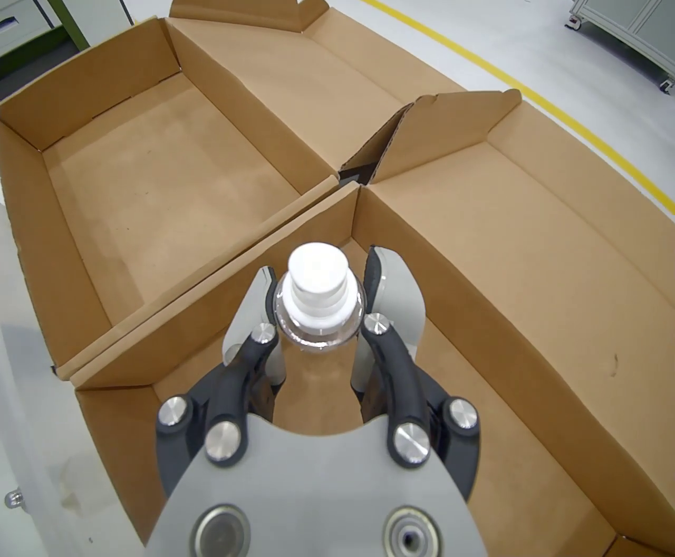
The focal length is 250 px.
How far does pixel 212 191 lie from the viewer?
0.254m

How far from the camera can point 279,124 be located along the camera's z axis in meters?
0.203

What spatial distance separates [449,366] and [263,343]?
0.560 ft

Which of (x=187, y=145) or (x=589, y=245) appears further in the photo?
(x=187, y=145)

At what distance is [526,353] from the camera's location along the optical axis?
0.145m

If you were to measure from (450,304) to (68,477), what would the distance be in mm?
319

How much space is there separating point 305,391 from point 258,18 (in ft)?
1.537

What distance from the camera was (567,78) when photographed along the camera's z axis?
1360mm

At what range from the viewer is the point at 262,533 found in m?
0.044

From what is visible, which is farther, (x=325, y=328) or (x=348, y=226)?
(x=348, y=226)

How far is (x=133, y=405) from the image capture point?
16.2cm

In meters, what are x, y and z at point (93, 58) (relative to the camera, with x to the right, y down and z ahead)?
(-0.265, -0.237, 0.251)

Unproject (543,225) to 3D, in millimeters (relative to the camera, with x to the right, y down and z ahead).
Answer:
(188, -39, 211)

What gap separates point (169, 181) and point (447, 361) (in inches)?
12.48

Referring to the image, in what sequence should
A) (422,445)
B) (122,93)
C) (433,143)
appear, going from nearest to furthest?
(422,445) < (433,143) < (122,93)

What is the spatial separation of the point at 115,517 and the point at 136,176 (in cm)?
30.2

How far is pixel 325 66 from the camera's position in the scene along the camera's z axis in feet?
1.010

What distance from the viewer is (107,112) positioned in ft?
0.972

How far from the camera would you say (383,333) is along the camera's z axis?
0.086 meters

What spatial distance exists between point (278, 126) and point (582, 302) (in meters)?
0.270

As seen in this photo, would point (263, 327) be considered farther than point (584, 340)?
No

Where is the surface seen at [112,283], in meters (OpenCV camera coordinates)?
(-0.196, 0.013, 0.219)

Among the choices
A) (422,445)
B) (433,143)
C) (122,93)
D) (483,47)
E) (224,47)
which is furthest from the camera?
(483,47)
